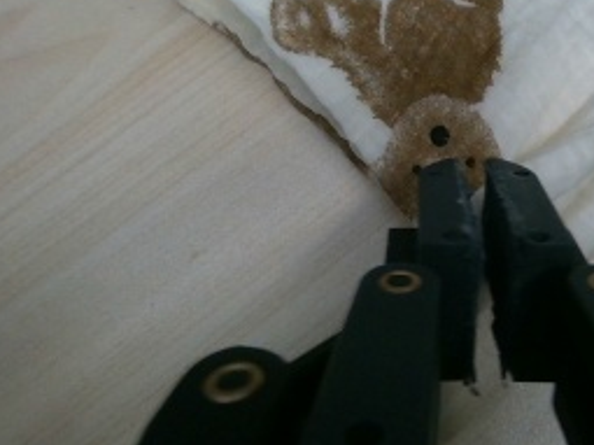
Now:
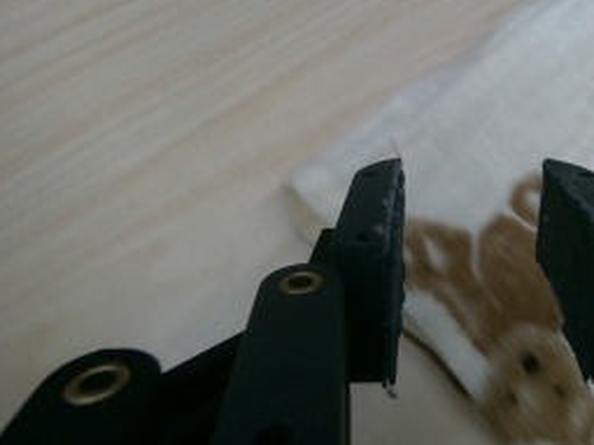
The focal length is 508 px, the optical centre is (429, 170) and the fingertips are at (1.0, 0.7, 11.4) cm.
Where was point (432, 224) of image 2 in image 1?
out of view
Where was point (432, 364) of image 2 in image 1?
[324, 135]
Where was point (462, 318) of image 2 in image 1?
[364, 85]
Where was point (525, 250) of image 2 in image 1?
[440, 20]
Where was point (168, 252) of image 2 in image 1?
[27, 18]
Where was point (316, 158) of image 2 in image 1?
out of view
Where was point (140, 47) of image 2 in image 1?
out of view
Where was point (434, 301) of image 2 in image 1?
[333, 69]
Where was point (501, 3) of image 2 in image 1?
out of view
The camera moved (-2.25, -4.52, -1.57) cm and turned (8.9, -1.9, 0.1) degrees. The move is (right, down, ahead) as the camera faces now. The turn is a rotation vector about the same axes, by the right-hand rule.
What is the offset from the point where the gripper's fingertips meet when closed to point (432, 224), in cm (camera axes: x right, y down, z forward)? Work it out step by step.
Match in image 1: out of view, so can't triangulate
Depth by eye ≈ 16.6 cm
Right of the camera = (x − centre x) × depth ÷ focal length = (432 − 429) × 16.6 ÷ 508 = 0.1 cm
Down from the camera = (y − centre y) × depth ÷ focal length = (224 − 170) × 16.6 ÷ 508 = 1.8 cm
Offset = (right, down, depth) − fingertips = (0.1, 1.8, 16.6) − (1.0, 0.7, 11.4) = (-0.9, 1.1, 5.2) cm
Would closing now pinch that exact spot? no
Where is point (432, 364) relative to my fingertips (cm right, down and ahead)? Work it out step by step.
Match in image 1: (324, 135)
Lens distortion: small
With the camera's turn undone = (324, 135) rotated by (-8.9, 1.9, -0.1) degrees = (341, 214)
Parallax in y = 214 − 364 = -150 px
Pixels from centre = 214 − 170 = 44 px
Depth = (focal length × move down − pixels from centre × move ahead) ÷ parallax = (508 × (-4.52) − 44 × (-1.57)) ÷ (-150) = (-2296.16 − (-69.08)) ÷ (-150) = -2227.08 ÷ (-150) = 14.8 cm
Right of the camera = (x − centre x) × depth ÷ focal length = (432 − 429) × 14.8 ÷ 508 = 0.1 cm
Down from the camera = (y − centre y) × depth ÷ focal length = (364 − 170) × 14.8 ÷ 508 = 5.7 cm
Offset = (right, down, depth) − fingertips = (0.1, 5.7, 14.8) − (1.0, 0.7, 11.4) = (-0.9, 5.0, 3.4) cm
Would closing now pinch that exact spot? no
